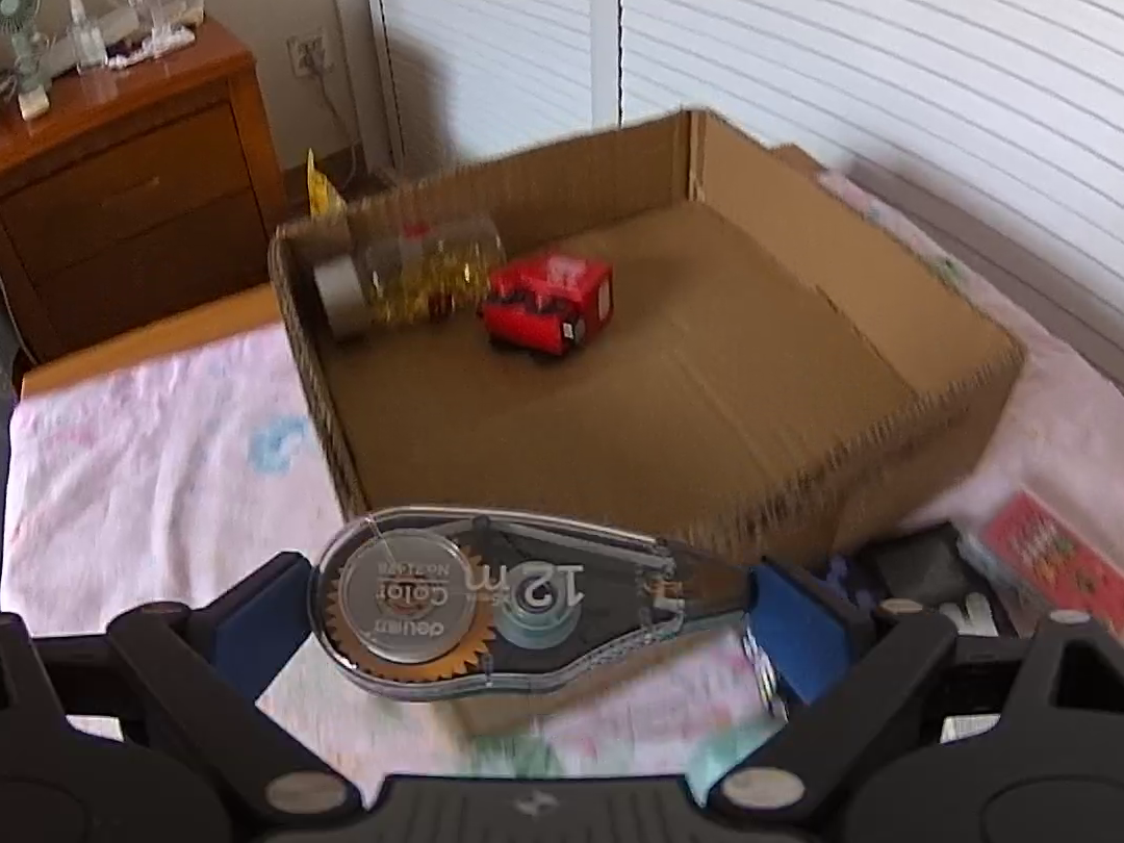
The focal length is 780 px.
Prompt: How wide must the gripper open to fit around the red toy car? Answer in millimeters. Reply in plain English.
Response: I'd say 61 mm.

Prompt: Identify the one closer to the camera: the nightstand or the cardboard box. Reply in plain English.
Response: Closer: the cardboard box

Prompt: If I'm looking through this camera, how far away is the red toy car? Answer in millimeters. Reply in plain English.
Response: Maybe 352 mm.

